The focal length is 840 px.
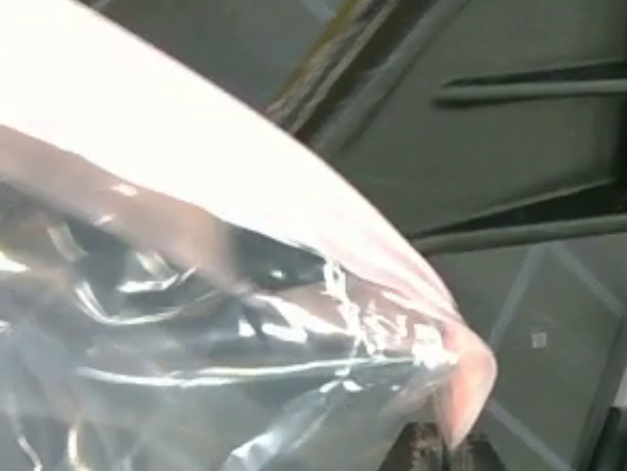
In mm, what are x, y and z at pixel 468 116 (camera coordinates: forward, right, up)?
(127, 23, 18)

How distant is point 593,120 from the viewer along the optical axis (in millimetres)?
137

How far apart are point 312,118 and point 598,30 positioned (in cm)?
5.1

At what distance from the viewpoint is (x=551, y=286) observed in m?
0.42

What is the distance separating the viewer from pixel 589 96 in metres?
0.14

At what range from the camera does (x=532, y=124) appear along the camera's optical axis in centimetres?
13.2

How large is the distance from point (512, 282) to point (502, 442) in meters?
0.08

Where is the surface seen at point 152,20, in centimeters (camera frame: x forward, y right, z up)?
(36.0, -6.1, 8.4)

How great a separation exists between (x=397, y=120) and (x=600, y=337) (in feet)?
1.12

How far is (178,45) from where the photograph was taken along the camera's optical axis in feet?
1.19

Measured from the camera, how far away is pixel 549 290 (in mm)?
418

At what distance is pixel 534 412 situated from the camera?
38.5 cm

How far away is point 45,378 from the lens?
21.3 cm

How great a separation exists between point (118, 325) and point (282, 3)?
23.1 cm

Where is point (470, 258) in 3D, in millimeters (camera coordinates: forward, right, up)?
(399, 75, -11)

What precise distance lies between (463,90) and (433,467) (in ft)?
0.18

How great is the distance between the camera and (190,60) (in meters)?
0.36
